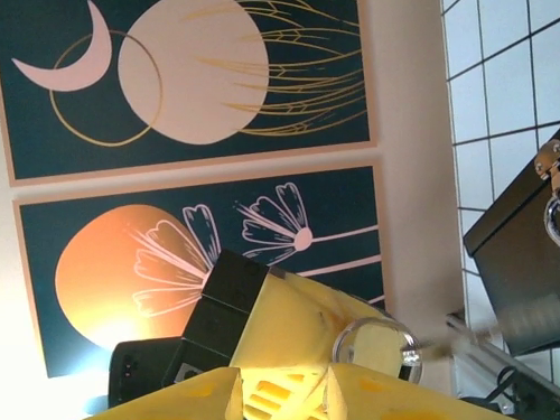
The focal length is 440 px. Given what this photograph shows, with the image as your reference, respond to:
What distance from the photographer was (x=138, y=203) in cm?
75.1

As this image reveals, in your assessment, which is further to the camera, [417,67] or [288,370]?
[417,67]

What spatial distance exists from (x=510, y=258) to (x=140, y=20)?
2.267 feet

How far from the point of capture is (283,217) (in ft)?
2.521

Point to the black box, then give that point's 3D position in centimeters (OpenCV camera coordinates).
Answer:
[532,288], at (14.2, 4.4, 24.7)

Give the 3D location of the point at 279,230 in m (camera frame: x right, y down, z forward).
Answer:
(-0.001, 0.035, 0.769)

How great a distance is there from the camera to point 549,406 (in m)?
0.499

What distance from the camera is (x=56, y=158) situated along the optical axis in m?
0.737

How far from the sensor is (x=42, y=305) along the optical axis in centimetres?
74.9

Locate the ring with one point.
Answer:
(375, 343)

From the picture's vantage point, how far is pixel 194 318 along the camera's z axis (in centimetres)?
19.5

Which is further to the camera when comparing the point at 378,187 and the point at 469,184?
the point at 378,187

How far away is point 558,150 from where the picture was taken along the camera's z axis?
0.686ft

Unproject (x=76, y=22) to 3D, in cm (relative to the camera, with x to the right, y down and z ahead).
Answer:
(-33.5, -30.8, 72.9)

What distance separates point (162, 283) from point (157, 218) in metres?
0.113

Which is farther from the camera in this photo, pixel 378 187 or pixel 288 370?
pixel 378 187

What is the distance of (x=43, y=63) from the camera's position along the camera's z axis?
0.729 meters

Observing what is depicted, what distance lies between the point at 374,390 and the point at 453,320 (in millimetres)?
763

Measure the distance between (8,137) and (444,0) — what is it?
2.398 ft
